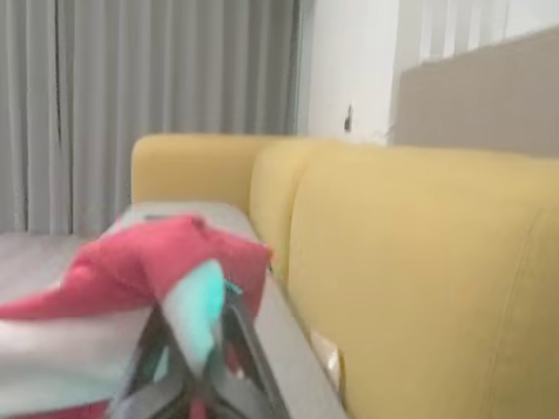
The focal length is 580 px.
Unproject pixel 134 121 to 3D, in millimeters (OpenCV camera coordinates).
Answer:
(-946, -575, 3733)

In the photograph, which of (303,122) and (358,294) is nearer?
(358,294)

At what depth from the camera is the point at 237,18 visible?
374.7 centimetres

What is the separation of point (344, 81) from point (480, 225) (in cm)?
200.2

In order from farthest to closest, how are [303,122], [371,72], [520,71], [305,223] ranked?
[303,122], [371,72], [305,223], [520,71]

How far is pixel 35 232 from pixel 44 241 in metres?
0.349

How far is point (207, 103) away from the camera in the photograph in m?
3.784

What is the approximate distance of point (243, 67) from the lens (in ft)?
12.424

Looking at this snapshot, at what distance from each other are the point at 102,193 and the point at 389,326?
329.9 centimetres

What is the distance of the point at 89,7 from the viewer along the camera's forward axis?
142.05 inches

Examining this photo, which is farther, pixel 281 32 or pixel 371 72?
pixel 281 32

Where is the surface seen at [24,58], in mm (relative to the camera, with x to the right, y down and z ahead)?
(-1627, -975, 3584)

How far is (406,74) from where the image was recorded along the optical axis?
1.791 meters

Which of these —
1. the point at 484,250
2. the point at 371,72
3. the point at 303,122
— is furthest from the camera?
the point at 303,122

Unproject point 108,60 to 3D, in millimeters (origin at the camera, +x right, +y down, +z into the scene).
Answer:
(-1092, -954, 3664)

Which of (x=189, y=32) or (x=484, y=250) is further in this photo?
(x=189, y=32)

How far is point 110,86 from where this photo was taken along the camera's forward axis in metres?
3.687

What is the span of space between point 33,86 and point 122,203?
0.942 m

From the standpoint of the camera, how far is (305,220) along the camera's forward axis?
1.413 meters

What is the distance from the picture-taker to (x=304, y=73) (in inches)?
140.19

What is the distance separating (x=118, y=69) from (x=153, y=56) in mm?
240

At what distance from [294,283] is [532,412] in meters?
0.988

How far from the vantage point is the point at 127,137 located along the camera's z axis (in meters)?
3.740
